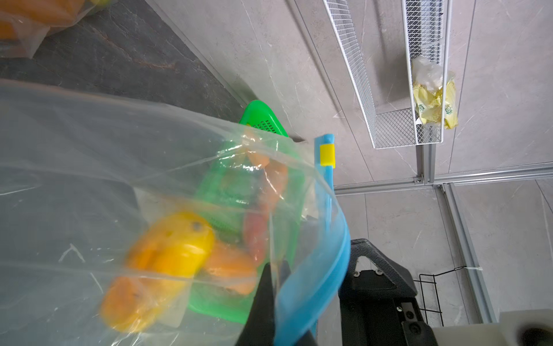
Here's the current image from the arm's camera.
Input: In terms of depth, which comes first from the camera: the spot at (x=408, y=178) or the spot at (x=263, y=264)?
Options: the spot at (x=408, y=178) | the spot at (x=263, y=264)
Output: the spot at (x=263, y=264)
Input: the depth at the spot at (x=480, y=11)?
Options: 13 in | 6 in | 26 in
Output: 13 in
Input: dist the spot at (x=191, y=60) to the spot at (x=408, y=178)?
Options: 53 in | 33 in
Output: 33 in
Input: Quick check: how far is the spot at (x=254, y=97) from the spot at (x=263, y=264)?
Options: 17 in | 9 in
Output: 17 in
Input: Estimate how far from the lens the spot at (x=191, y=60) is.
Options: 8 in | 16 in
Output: 16 in
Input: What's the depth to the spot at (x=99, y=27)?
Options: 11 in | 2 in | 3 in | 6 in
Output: 11 in
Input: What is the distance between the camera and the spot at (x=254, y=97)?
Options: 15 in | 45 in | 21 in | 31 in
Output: 21 in
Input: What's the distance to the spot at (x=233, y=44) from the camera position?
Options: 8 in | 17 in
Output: 17 in
